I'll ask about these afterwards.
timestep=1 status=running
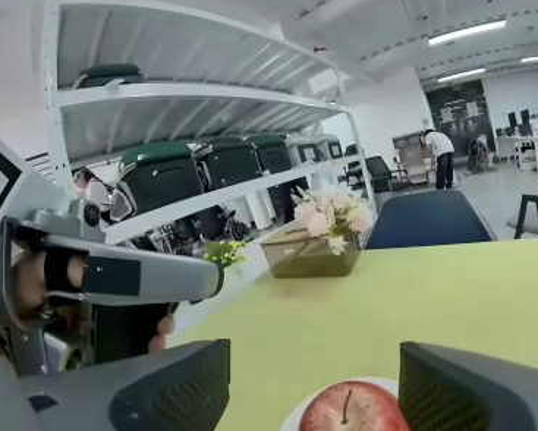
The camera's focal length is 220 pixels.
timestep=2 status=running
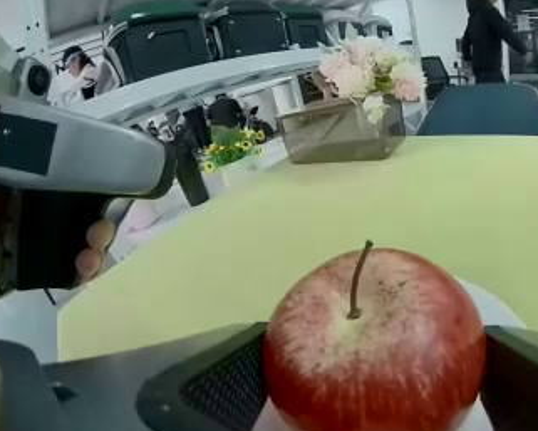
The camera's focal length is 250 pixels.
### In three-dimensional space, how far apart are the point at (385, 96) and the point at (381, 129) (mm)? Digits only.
51

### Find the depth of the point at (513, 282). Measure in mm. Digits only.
110

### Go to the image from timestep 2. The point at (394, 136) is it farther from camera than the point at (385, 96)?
Yes

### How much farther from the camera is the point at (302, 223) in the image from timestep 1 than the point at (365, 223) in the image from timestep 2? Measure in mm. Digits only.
158

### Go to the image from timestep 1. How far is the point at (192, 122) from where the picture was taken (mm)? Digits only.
1163

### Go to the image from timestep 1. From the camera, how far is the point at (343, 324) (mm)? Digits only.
293

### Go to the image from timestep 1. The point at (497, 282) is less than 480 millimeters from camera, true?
Yes

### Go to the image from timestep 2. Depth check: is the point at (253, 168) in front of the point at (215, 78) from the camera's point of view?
No

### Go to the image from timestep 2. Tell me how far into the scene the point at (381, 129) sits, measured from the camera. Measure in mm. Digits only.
338

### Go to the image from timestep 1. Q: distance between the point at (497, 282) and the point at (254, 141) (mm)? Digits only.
1177

